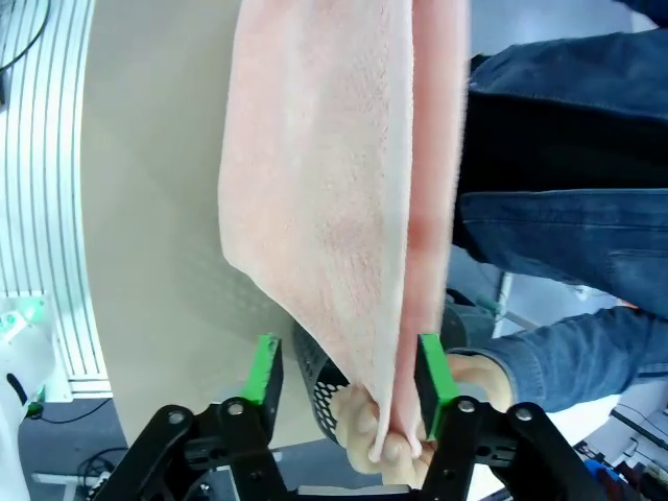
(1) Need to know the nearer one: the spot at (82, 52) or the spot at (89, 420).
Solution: The spot at (82, 52).
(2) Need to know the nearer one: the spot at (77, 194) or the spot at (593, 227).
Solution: The spot at (593, 227).
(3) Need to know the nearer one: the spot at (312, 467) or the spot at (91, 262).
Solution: The spot at (91, 262).
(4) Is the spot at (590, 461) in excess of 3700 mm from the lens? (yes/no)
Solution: No.
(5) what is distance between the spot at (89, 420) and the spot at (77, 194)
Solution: Approximately 1383 mm.
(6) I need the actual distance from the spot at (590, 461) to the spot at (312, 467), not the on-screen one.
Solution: Approximately 1874 mm.
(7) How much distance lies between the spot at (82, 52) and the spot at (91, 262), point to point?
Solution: Approximately 389 mm.
